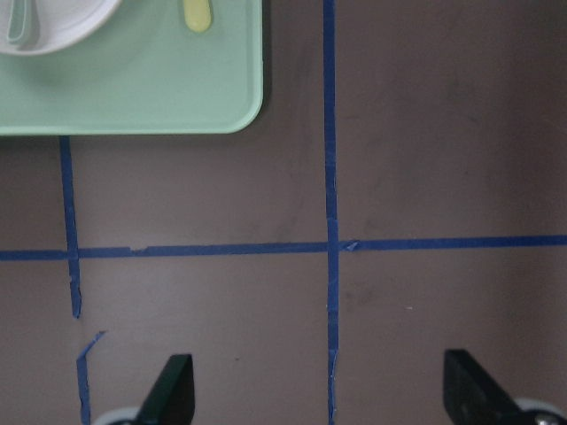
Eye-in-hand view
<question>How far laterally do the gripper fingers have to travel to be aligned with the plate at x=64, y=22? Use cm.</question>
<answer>left by 21.0 centimetres</answer>
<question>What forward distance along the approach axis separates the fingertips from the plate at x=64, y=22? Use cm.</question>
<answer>22.2 centimetres</answer>
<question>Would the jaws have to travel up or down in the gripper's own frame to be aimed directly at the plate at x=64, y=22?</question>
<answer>up</answer>
